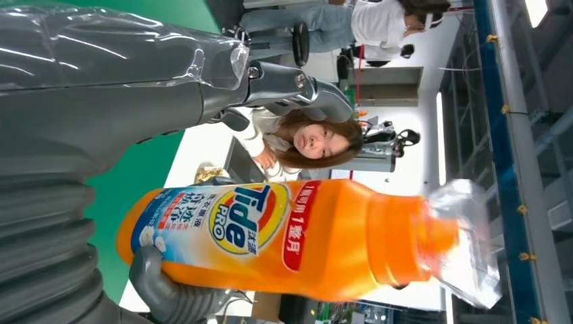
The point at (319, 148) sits 38.7 inches from the camera.
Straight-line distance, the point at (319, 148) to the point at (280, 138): 6.7 inches.
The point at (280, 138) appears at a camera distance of 42.6 inches.
